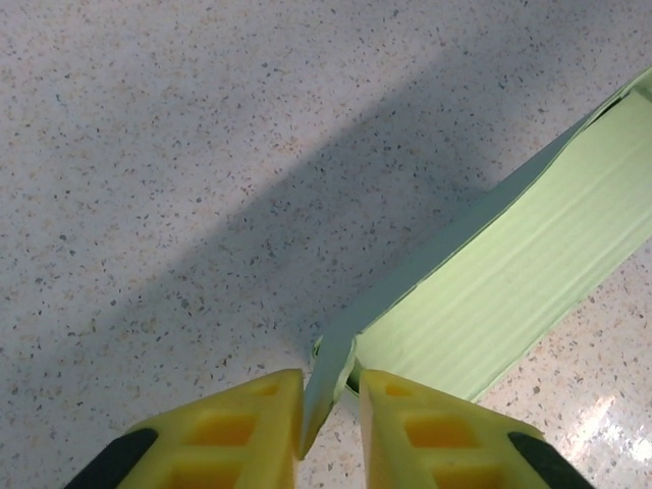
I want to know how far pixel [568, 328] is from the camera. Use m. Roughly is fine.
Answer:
I'd estimate 0.22 meters.
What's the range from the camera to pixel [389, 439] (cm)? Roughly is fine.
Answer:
6 centimeters or so.
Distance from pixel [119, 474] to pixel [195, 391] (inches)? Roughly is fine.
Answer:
Somewhere around 6 inches.
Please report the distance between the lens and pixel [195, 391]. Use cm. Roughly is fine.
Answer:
Its depth is about 20 centimeters.
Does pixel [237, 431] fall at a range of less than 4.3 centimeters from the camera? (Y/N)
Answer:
N
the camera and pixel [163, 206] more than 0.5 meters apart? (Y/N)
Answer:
N
